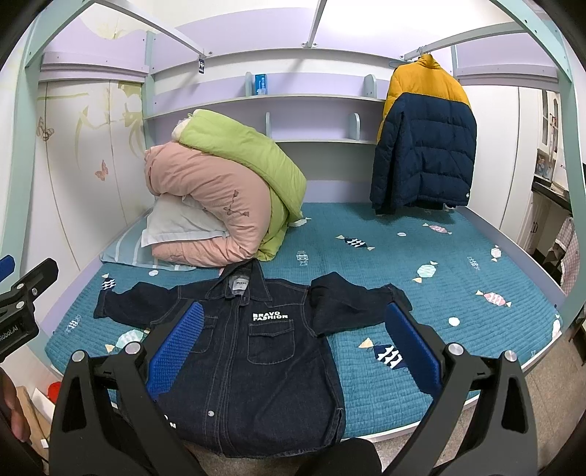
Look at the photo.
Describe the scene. A dark denim garment is spread out on a bed with a teal quilted cover. Folded bedding and pillows are piled at the back left, and a puffy jacket hangs on the right. Black gripper parts with blue pads show at the edges of the view.
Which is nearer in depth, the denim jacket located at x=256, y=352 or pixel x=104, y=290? The denim jacket located at x=256, y=352, I think.
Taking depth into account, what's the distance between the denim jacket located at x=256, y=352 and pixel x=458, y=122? Somewhere around 123.2 centimeters.
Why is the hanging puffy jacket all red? It isn't; it's yellow and navy.
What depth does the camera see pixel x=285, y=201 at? Estimated at 86.7 centimeters.
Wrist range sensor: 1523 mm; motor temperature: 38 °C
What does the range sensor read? The wrist range sensor reads 1523 mm.
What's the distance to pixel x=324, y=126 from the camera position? It's roughly 110.3 centimeters from the lens.
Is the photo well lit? Yes, the scene is brightly and fairly evenly lit.
